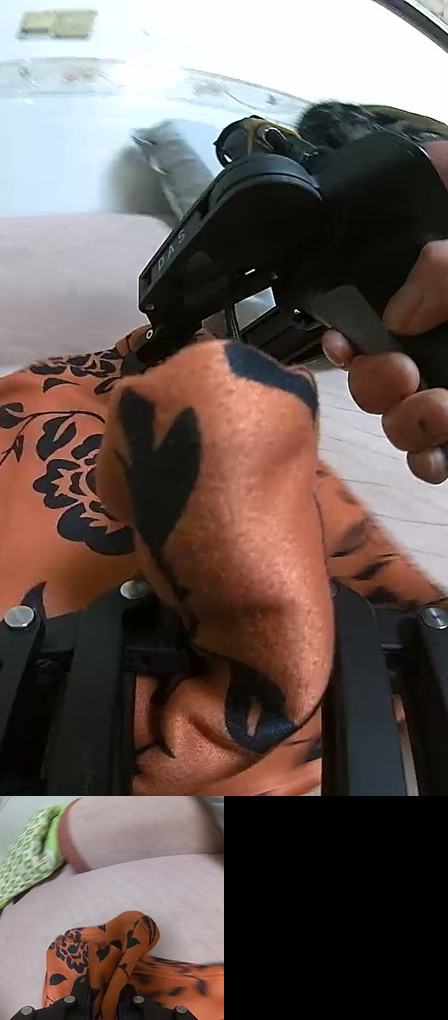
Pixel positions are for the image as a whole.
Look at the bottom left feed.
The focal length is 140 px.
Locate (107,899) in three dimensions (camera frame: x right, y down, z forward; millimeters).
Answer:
(-11, -19, 324)

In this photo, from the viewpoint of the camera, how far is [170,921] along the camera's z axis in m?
0.22

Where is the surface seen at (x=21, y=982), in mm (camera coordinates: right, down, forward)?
(-234, 183, 274)

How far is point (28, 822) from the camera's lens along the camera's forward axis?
0.49 metres

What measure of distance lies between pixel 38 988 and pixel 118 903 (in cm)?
25.7

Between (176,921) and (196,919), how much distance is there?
0.119 feet

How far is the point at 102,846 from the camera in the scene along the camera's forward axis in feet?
1.29

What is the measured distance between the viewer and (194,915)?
0.21 metres

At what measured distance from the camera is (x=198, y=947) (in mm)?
177

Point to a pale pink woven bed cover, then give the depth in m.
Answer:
[191,910], 0.217 m

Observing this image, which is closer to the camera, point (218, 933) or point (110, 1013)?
point (110, 1013)

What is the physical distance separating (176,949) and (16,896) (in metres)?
0.68

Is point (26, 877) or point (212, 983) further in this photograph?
point (26, 877)

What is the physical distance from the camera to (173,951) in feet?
0.62

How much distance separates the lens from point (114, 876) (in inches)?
14.74

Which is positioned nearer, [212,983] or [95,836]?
[212,983]

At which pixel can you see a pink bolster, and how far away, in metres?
(145, 822), 0.313 metres

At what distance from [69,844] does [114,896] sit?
0.26 m

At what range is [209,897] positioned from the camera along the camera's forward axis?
8.51 inches
